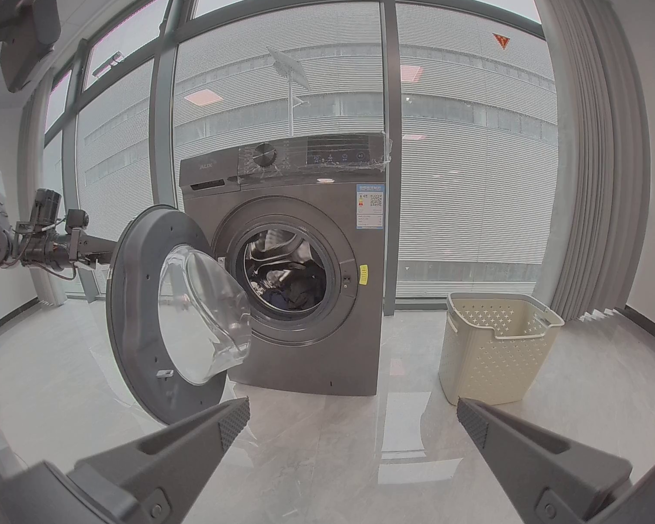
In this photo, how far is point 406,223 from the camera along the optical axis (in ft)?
3.98

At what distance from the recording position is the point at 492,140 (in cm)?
99.0

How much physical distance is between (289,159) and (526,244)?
4.801 feet

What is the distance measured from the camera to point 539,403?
1.700ft

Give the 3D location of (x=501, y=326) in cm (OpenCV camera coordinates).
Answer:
(69.7, 24.7, 72.4)

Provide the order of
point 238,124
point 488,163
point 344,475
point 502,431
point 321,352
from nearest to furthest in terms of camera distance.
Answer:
1. point 502,431
2. point 344,475
3. point 321,352
4. point 488,163
5. point 238,124

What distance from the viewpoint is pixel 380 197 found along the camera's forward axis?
0.52m

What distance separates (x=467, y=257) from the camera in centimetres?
121.5

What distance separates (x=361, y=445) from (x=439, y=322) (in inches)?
34.45

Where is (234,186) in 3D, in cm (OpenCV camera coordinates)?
(-24.9, -20.4, 57.3)

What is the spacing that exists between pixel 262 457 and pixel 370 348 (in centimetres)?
47.4

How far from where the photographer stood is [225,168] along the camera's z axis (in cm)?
56.0

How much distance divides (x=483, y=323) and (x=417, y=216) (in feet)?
2.24

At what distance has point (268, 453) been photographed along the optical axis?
0.52 metres

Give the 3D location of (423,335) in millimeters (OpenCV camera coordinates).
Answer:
(501, 377, 1067)

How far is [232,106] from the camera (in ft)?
3.98

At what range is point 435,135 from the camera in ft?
3.41

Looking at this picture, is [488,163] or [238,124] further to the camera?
[238,124]

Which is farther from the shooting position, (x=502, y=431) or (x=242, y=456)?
(x=242, y=456)

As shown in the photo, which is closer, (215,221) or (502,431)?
(502,431)

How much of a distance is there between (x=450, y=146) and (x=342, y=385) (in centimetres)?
126.7

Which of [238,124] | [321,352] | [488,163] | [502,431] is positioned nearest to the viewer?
[502,431]

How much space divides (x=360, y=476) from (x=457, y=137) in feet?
4.98
